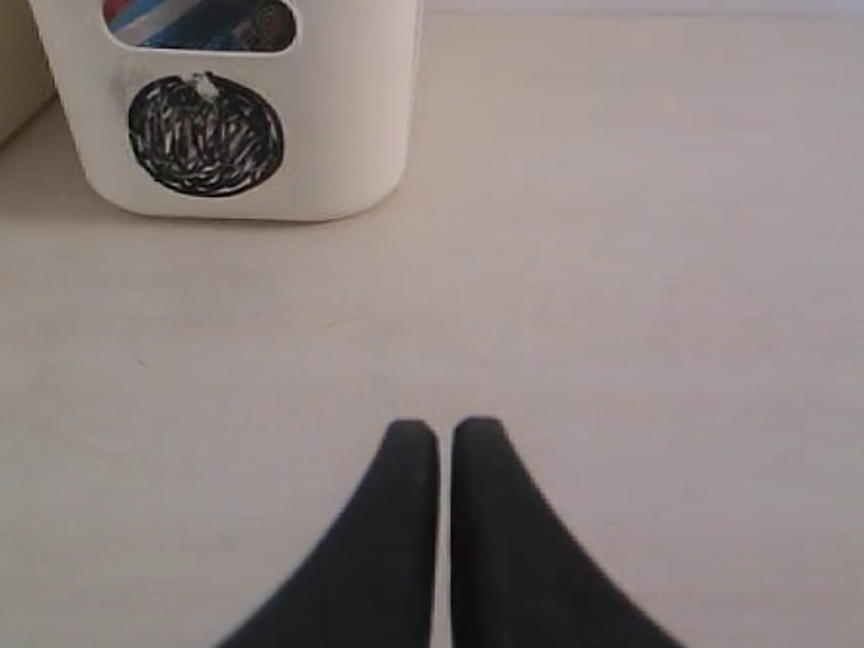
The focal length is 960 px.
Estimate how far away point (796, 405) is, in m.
0.370
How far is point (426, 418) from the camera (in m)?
0.359
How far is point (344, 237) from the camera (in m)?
0.452
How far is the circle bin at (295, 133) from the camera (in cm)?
40.3
